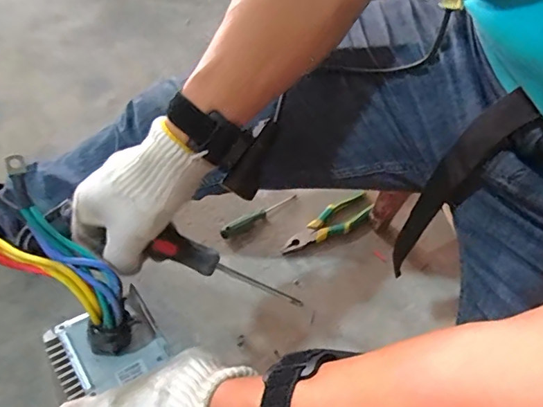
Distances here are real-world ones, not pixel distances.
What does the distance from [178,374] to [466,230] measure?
258 mm

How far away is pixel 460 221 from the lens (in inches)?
15.11

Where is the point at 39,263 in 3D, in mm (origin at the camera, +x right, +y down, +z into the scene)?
(-173, 45, 341)

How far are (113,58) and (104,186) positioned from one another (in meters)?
0.813

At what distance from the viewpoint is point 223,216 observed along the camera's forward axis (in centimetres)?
84.1

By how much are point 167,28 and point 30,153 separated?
44.7 cm

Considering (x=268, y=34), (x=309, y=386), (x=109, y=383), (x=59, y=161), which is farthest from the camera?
(x=59, y=161)

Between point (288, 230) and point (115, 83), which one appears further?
point (115, 83)

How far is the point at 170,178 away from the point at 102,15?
3.263 feet

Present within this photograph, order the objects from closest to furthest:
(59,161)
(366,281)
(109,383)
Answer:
(109,383) → (59,161) → (366,281)

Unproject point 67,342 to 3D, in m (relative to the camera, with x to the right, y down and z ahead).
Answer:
(-0.171, 0.117, 0.383)

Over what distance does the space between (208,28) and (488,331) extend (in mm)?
1072

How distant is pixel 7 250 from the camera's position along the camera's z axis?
34.1cm

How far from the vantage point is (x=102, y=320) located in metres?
0.362

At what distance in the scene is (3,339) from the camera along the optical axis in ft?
2.363

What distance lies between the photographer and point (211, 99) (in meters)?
0.338

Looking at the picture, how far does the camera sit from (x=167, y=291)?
78.4cm

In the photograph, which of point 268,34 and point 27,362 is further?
point 27,362

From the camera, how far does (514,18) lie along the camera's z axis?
27.3 cm

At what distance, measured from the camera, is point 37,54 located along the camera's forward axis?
1.071m

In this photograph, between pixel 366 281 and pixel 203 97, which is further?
pixel 366 281

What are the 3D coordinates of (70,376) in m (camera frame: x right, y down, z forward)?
(-0.163, 0.141, 0.370)

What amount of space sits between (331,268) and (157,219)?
1.590ft
